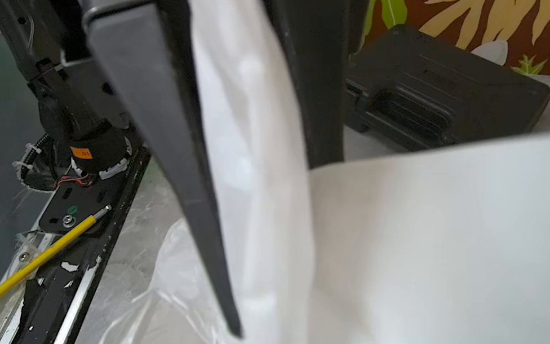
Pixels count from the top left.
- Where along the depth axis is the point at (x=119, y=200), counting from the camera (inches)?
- Approximately 17.5 in
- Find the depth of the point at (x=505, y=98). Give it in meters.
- Approximately 0.474 m
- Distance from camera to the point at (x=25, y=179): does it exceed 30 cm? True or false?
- True
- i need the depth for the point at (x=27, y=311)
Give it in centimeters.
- Approximately 36.6 cm
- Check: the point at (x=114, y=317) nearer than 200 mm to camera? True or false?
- False
